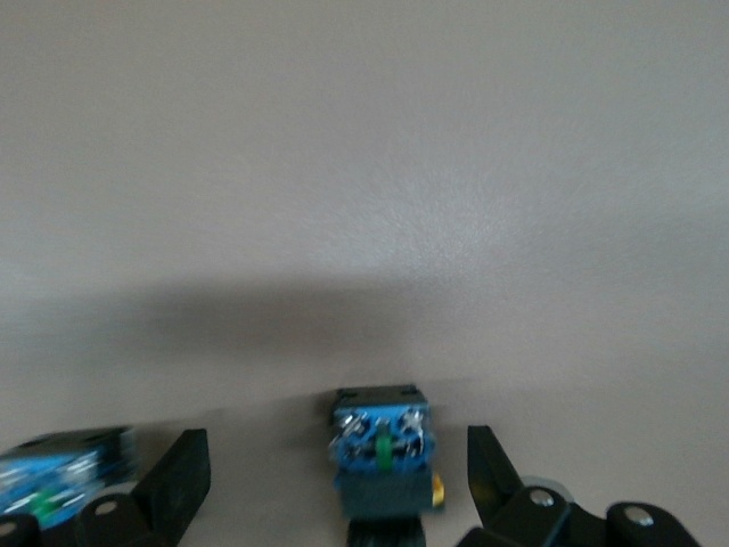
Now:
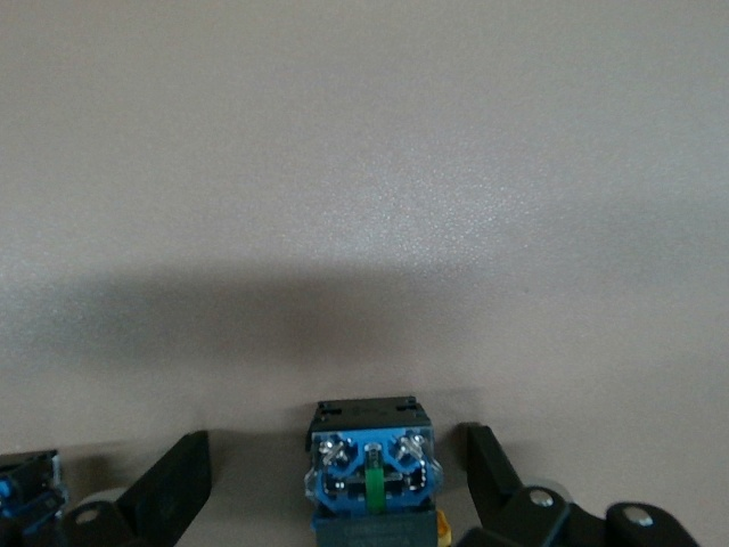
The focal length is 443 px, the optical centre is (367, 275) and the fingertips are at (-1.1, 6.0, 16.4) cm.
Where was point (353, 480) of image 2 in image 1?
[367, 447]
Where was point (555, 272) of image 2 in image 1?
[530, 284]
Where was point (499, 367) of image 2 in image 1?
[485, 361]
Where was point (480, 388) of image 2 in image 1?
[469, 377]
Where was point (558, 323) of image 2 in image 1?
[533, 325]
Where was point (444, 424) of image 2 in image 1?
[439, 404]
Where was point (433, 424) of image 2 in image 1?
[430, 404]
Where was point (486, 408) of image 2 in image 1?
[474, 393]
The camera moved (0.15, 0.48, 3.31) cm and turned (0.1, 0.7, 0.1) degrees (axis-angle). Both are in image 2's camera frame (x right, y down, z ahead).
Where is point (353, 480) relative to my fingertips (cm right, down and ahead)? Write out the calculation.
In image 1: (367, 447)
Lens distortion: small
With the camera's turn undone = (367, 447) rotated by (-0.1, -0.7, -0.1) degrees = (362, 448)
Shift in y = 448 - 480 = -32 px
Pixels from centre = 448 - 275 = 173 px
Depth = (focal length * move down - pixels from centre * move ahead) / shift = (443 * 0.48 - 173 * 3.31) / (-32) = (212.64 - 572.63) / (-32) = -359.99 / (-32) = 11.2 cm
Right of the camera = (x - centre x) * depth / focal length = (353 - 367) * 11.2 / 443 = -0.4 cm
Down from the camera = (y - centre y) * depth / focal length = (480 - 275) * 11.2 / 443 = 5.2 cm
From the fingertips = (right, down, depth) - fingertips = (-0.4, 5.2, 11.2) - (-1.1, 6.0, 16.4) = (0.7, -0.8, -5.2) cm
Would closing now pinch that exact spot? no
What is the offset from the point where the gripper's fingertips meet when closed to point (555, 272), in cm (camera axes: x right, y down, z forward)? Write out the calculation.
In image 1: (530, 284)
Lens distortion: small
With the camera's turn undone = (530, 284) rotated by (-0.1, -0.7, -0.1) degrees = (524, 284)
Shift in x = 524 - 555 = -31 px
Pixels from centre = 524 - 367 = 157 px
Depth = (focal length * move right - pixels from centre * move ahead) / shift = (443 * 0.15 - 157 * 3.31) / (-31) = (66.45 - 519.67) / (-31) = -453.22 / (-31) = 14.6 cm
Right of the camera = (x - centre x) * depth / focal length = (555 - 367) * 14.6 / 443 = 6.2 cm
Down from the camera = (y - centre y) * depth / focal length = (272 - 275) * 14.6 / 443 = -0.1 cm
From the fingertips = (right, down, depth) - fingertips = (6.2, -0.1, 14.6) - (-1.1, 6.0, 16.4) = (7.3, -6.1, -1.8) cm
Would closing now pinch that exact spot? no
